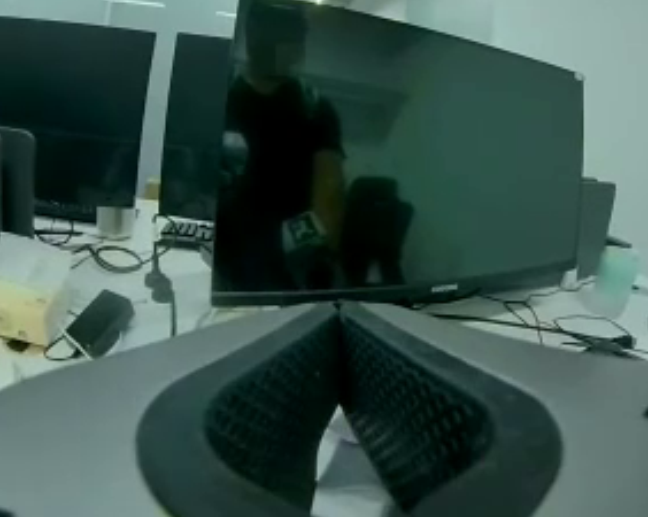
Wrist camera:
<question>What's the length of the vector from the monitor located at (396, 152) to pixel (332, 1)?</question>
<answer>In the real scene, the monitor located at (396, 152) and pixel (332, 1) are separated by 312.9 cm, point to point.</answer>
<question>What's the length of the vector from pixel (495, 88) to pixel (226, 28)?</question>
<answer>In the real scene, pixel (495, 88) and pixel (226, 28) are separated by 279.0 cm, point to point.</answer>
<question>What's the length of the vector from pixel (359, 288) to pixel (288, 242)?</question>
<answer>In the real scene, pixel (359, 288) and pixel (288, 242) are separated by 11.1 cm, point to point.</answer>
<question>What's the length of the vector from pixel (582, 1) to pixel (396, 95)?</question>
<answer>In the real scene, pixel (582, 1) and pixel (396, 95) are separated by 203.9 cm, point to point.</answer>
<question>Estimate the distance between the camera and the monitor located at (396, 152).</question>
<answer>The range from the camera to the monitor located at (396, 152) is 42.3 cm.</answer>
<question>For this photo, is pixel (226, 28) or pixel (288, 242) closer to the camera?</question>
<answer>The nearer to the camera, of pixel (226, 28) and pixel (288, 242), is pixel (288, 242).</answer>
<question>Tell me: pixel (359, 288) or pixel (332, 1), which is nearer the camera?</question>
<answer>Looking at pixel (359, 288) and pixel (332, 1), the camera sits closer to pixel (359, 288).</answer>
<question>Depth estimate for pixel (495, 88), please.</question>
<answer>From the viewpoint of this photo, pixel (495, 88) is 44.5 cm away.</answer>
